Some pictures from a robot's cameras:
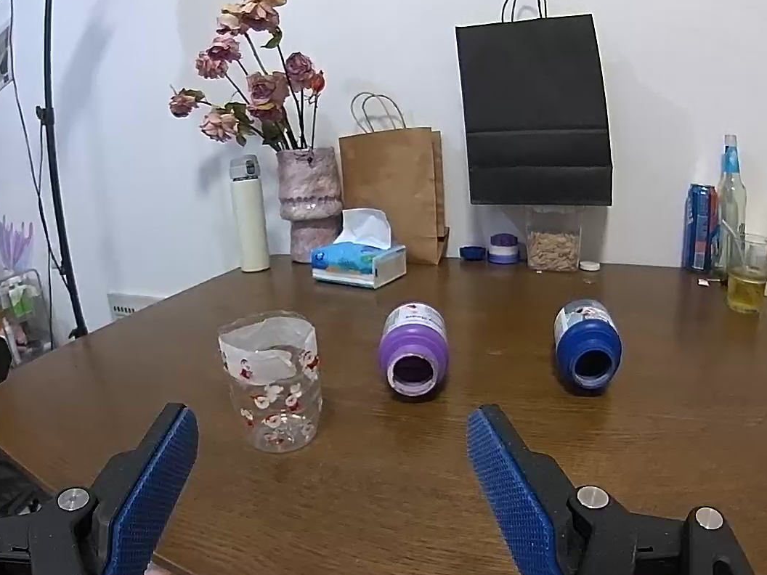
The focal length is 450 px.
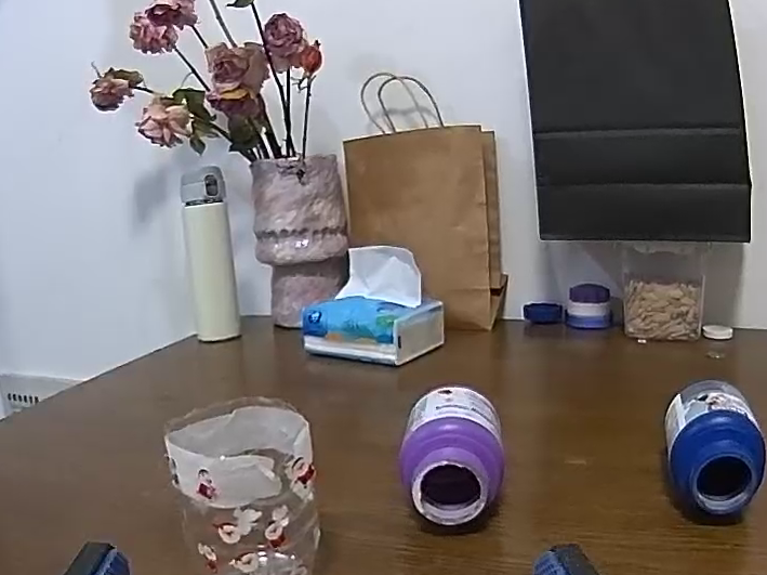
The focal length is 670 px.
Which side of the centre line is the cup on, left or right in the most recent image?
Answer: Left
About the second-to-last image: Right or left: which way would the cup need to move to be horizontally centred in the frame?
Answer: Right
